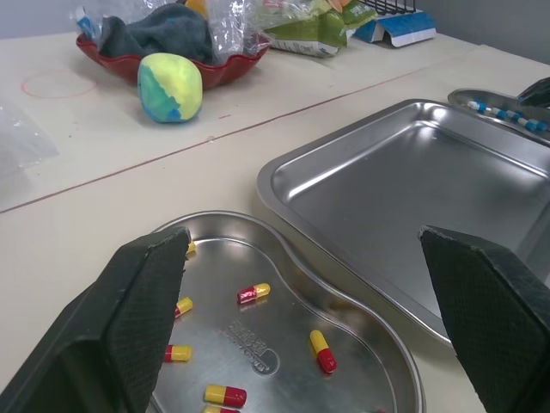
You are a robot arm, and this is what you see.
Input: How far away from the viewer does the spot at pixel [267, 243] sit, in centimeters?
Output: Approximately 22.5 cm
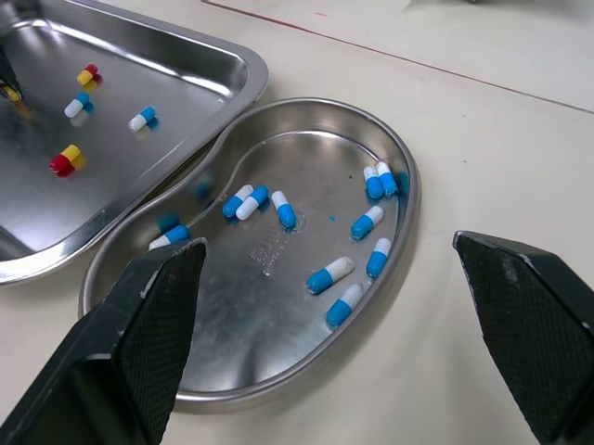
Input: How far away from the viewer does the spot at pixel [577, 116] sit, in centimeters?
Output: Approximately 22.6 cm
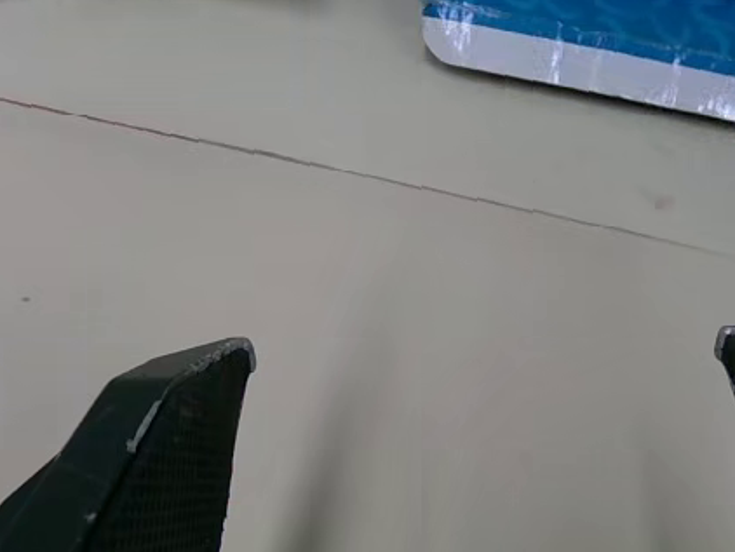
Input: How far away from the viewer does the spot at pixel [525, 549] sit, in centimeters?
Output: Approximately 14.4 cm
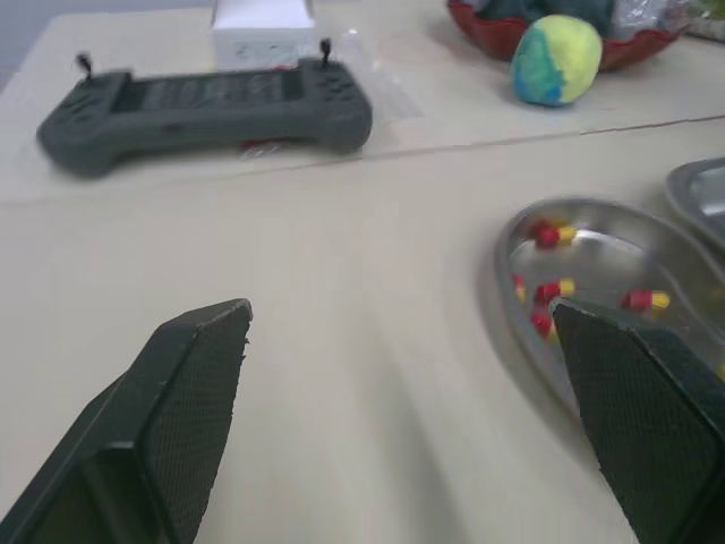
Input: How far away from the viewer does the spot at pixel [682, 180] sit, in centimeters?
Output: Approximately 26.3 cm
